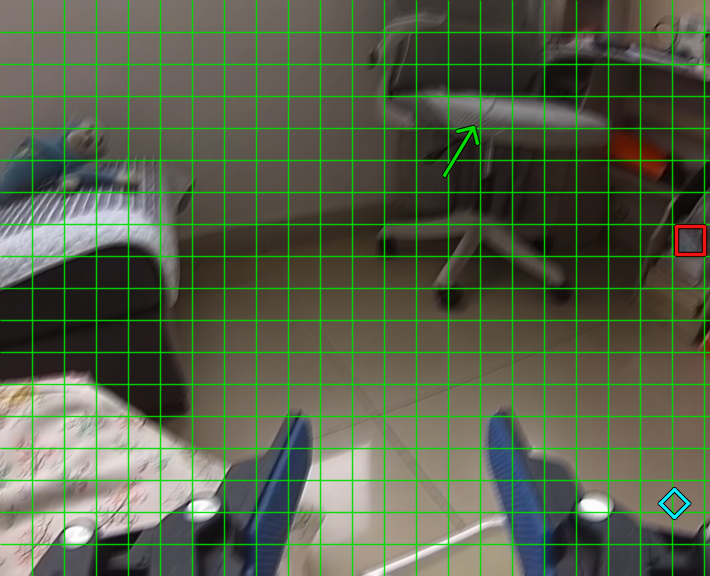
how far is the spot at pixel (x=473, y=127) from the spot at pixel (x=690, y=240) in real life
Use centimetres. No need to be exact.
67 centimetres
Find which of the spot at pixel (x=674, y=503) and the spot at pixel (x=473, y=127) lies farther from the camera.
the spot at pixel (x=473, y=127)
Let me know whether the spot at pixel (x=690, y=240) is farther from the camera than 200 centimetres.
no
